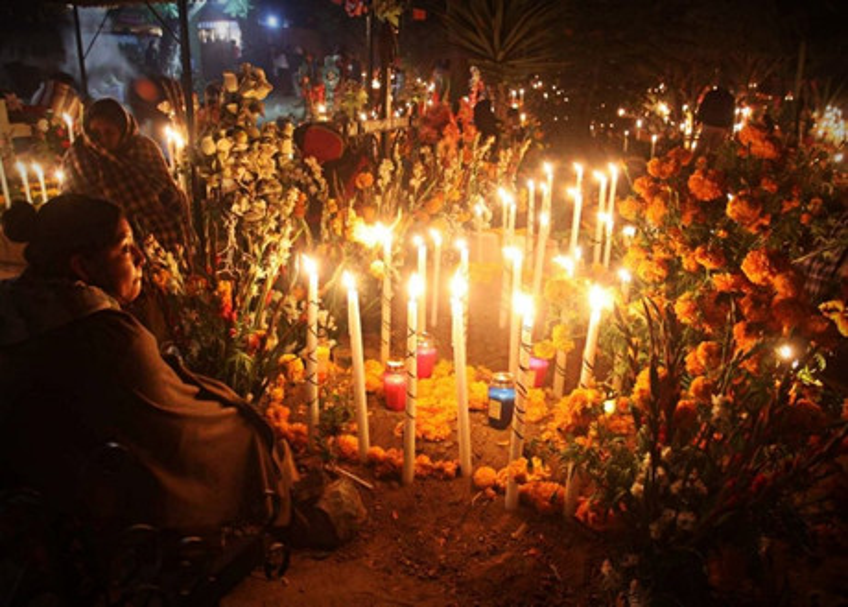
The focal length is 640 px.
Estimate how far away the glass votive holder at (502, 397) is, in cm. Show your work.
Opposite edges: (502, 372), (500, 429)
Real size ~ 31.3 cm
Apparent size = sqrt((502 - 500)**2 + (429 - 372)**2) = 57 px
Depth = focal length * real size / apparent size = 640 * 31.3 / 57 = 351.4 cm
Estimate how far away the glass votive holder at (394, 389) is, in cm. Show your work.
Opposite edges: (394, 361), (394, 411)
Real size ~ 29.1 cm
Apparent size = 411 - 361 = 50 px
Depth = focal length * real size / apparent size = 640 * 29.1 / 50 = 372.5 cm
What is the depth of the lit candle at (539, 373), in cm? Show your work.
Opposite edges: (541, 357), (535, 388)
Real size ~ 18.9 cm
Apparent size = sqrt((541 - 535)**2 + (388 - 357)**2) = 32 px
Depth = focal length * real size / apparent size = 640 * 18.9 / 32 = 378.0 cm
